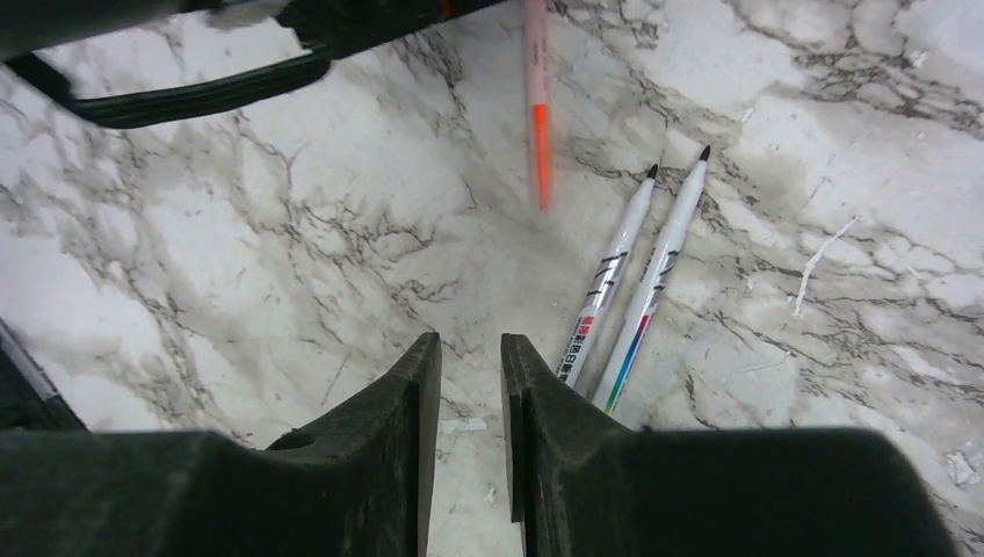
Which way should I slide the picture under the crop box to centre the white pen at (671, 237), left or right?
left
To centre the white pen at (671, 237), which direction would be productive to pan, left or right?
right
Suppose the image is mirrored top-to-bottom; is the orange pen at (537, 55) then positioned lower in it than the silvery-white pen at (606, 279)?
yes
